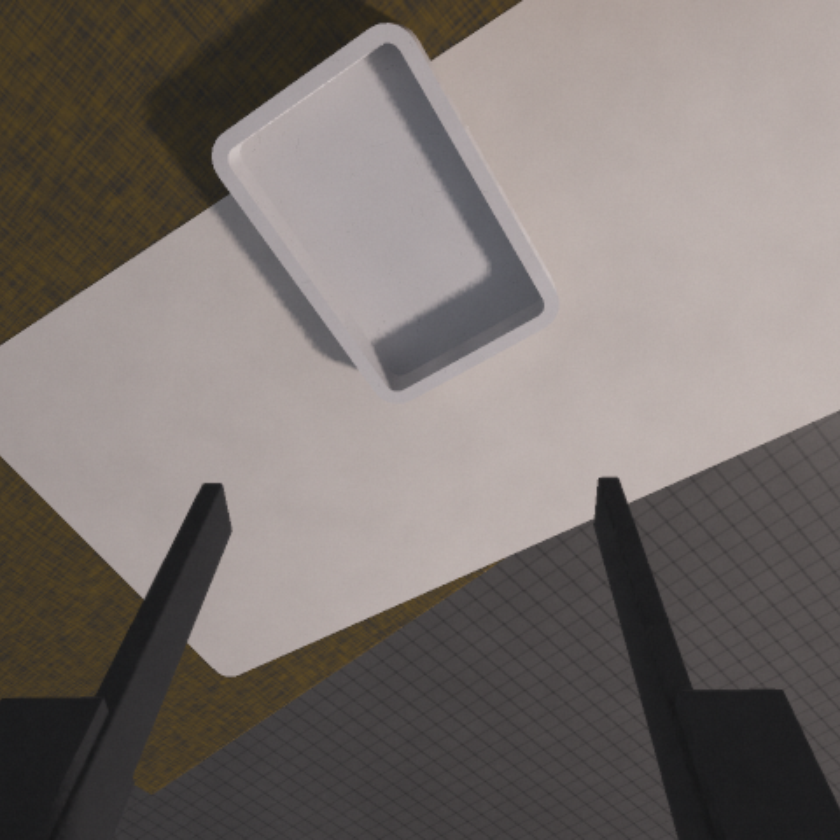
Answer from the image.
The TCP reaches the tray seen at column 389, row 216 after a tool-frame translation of two centimetres left, two centimetres up and eighteen centimetres forward.
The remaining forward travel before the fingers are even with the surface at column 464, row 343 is seventeen centimetres.
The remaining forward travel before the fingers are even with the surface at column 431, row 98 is sixteen centimetres.
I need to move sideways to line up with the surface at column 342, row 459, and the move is four centimetres left.
